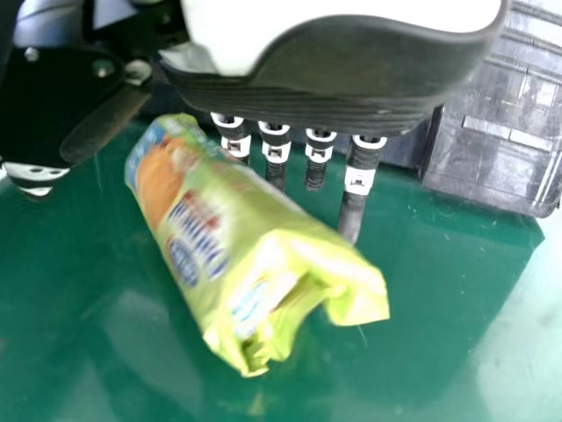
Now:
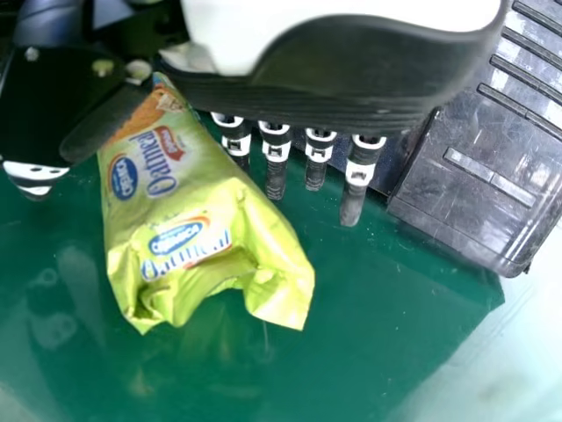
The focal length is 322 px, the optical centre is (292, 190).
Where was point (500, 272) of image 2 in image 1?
[535, 215]
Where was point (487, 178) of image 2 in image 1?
[506, 136]
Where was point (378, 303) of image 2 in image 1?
[438, 272]
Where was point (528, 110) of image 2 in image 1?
[528, 65]
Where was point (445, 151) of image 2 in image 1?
[463, 120]
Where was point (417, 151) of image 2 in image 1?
[437, 125]
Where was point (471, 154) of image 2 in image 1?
[486, 117]
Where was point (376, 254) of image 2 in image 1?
[423, 228]
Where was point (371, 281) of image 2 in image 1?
[426, 254]
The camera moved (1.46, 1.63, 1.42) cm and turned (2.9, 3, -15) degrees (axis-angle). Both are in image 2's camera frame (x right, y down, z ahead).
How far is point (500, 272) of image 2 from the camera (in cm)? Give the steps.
Match in image 1: (535, 215)
Lens distortion: too large to triangulate
Depth ≈ 18.5 cm
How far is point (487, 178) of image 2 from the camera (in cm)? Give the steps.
Match in image 1: (506, 136)
Lens distortion: too large to triangulate
Depth ≈ 17.1 cm
